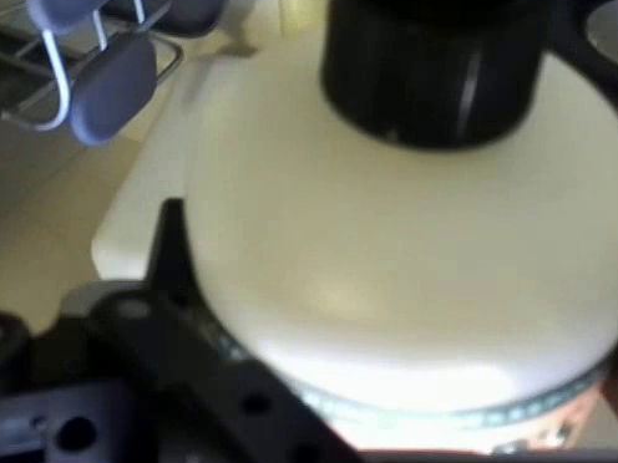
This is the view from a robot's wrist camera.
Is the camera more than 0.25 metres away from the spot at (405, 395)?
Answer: no
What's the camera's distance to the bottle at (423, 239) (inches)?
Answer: About 4.7 inches from the camera.
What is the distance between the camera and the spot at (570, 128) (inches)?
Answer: Its depth is about 5.2 inches.
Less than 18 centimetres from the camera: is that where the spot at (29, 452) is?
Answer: yes
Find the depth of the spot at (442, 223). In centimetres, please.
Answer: Looks like 12.1 centimetres.
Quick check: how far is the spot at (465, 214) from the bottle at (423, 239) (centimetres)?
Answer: About 0.7 centimetres, straight-line.
